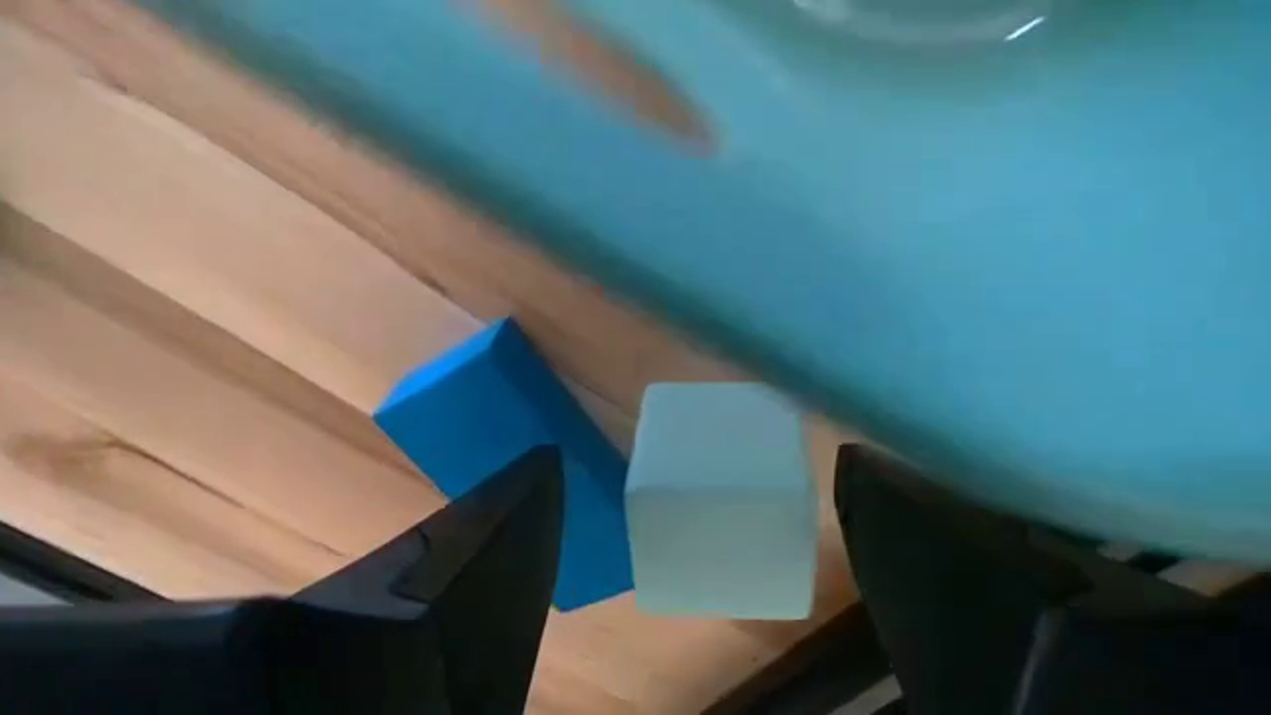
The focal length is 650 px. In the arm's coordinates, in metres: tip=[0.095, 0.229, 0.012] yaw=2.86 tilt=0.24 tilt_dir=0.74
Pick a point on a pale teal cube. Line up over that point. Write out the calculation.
Pale teal cube: pixel (719, 495)
Where the gripper would land: (711, 468)
Offset right in the picture ≈ 0.001 m
Offset up in the picture ≈ 0.002 m
Picture right, in the arm's axes = (cos(yaw), sin(yaw)) = (cos(2.86), sin(2.86)) = (-0.961, 0.278)
Picture up, in the arm's axes = (-sin(yaw), cos(yaw)) = (-0.278, -0.961)
Move = offset right · picture right + offset up · picture up = 0.001 · (-0.961, 0.278) + 0.002 · (-0.278, -0.961) = (-0.002, -0.002) m
Target = tip + move = (0.095, 0.229) + (-0.002, -0.002) = (0.093, 0.227) m
Distance to move = √((-0.002)² + (-0.002)²) = 0.003 m
Lined up to begin with (within 0.02 m)? 0.003 < 0.02, so yes
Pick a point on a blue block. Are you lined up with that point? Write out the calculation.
Blue block: pixel (487, 416)
Where the gripper would land: (711, 468)
Offset right in the picture ≈ -0.041 m
Offset up in the picture ≈ 0.003 m
Picture right, in the arm's axes = (cos(yaw), sin(yaw)) = (cos(2.86), sin(2.86)) = (-0.961, 0.278)
Picture up, in the arm's axes = (-sin(yaw), cos(yaw)) = (-0.278, -0.961)
Move = offset right · picture right + offset up · picture up = -0.041 · (-0.961, 0.278) + 0.003 · (-0.278, -0.961) = (0.039, -0.014) m
Target = tip + move = (0.095, 0.229) + (0.039, -0.014) = (0.134, 0.215) m
Distance to move = √(0.039² + (-0.014)²) = 0.041 m
Lined up (within 0.02 m)? 0.041 ≥ 0.02, so no
